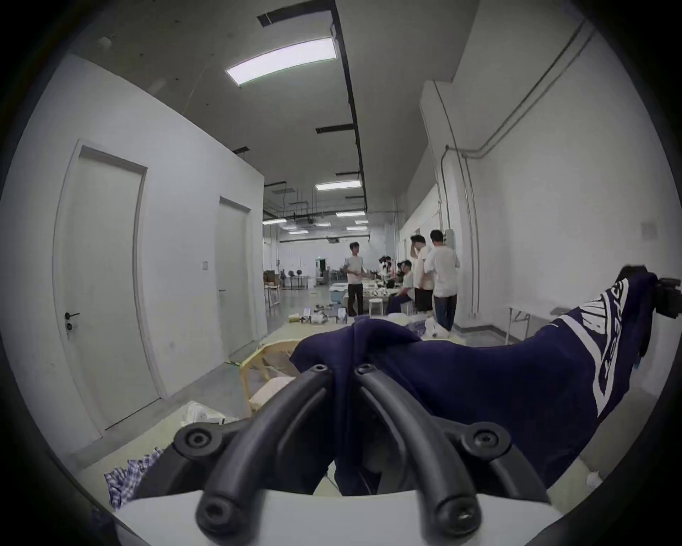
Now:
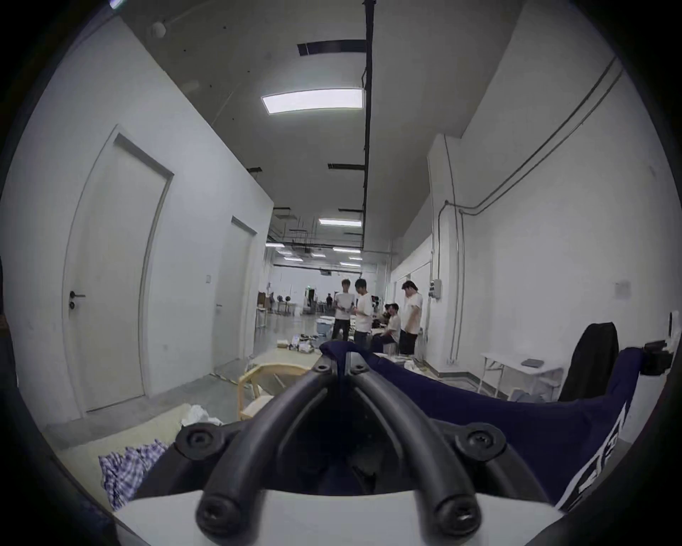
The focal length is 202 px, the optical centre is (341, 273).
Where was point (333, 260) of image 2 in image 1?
[339, 227]
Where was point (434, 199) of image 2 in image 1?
[434, 147]
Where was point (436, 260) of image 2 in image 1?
[444, 209]
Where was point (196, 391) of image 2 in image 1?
[210, 384]
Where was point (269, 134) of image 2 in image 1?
[248, 110]
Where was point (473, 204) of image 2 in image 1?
[477, 146]
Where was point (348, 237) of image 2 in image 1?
[350, 201]
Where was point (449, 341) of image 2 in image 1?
[469, 294]
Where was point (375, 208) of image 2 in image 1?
[373, 167]
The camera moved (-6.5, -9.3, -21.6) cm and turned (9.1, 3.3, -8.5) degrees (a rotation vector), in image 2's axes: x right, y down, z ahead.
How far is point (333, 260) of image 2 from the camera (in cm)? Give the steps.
In image 1: (339, 227)
Lens distortion: small
With the camera's turn undone = (339, 227) rotated by (-9.1, -3.3, 8.5) degrees = (332, 259)
Shift in x = 332 - 333 = -1 px, too small to triangulate
Estimated depth ≈ 797.4 cm
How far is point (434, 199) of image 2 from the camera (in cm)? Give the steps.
In image 1: (434, 147)
Lens distortion: too large to triangulate
Estimated depth ≈ 431.2 cm
